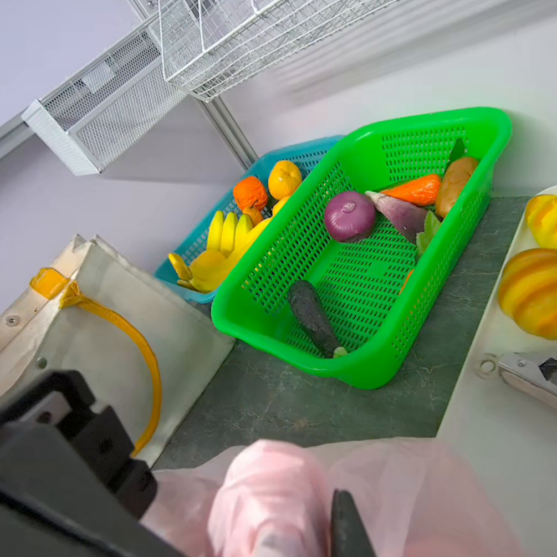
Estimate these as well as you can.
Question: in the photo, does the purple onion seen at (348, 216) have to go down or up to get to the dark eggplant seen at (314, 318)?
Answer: down

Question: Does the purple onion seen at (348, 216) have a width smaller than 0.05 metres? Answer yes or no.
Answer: no

